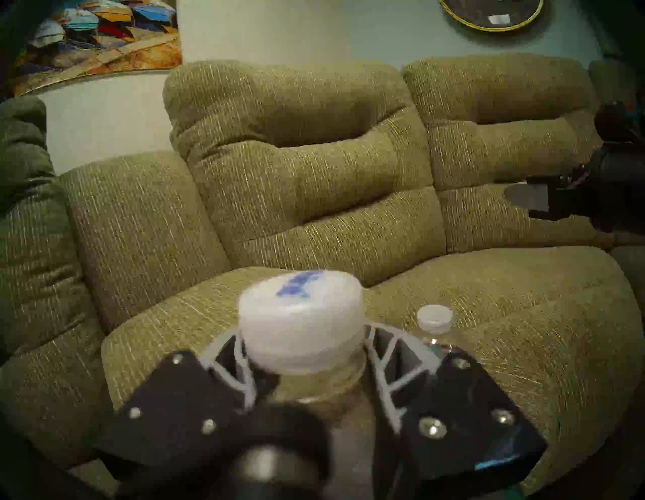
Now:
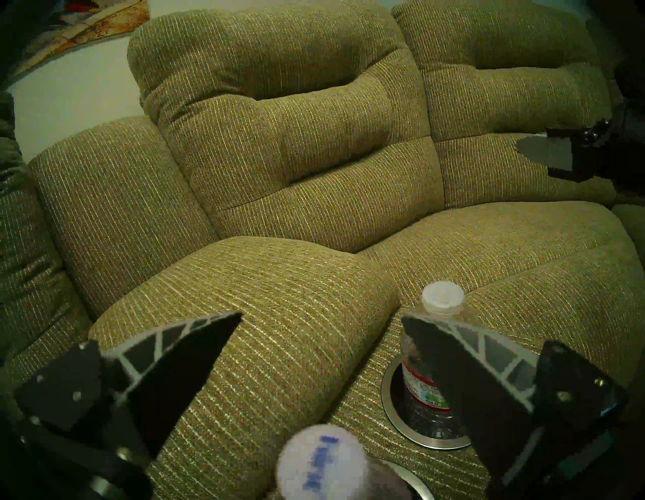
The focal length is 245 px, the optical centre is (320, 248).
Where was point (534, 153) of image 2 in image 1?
[518, 199]
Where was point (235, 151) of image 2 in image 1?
[256, 190]
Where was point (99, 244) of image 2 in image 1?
[122, 262]
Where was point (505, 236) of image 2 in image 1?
[502, 278]
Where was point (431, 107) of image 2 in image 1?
[434, 160]
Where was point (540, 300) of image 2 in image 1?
[534, 336]
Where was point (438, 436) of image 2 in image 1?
hidden
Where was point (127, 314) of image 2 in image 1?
[146, 327]
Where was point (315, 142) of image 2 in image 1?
[327, 187]
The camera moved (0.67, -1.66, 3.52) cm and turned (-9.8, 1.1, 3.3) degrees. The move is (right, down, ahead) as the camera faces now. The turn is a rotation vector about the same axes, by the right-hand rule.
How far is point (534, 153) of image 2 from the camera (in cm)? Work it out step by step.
Same point in image 1: (518, 199)
Lens distortion: too large to triangulate
Depth by eye ~ 17.7 cm
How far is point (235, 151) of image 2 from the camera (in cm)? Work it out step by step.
Same point in image 1: (256, 190)
Lens distortion: small
With the camera's turn undone = (256, 190) rotated by (9.8, -1.1, -3.3) degrees = (242, 147)
Disparity in x = 242 - 235 = 7 px, too small to triangulate
Depth by eye ~ 46.7 cm
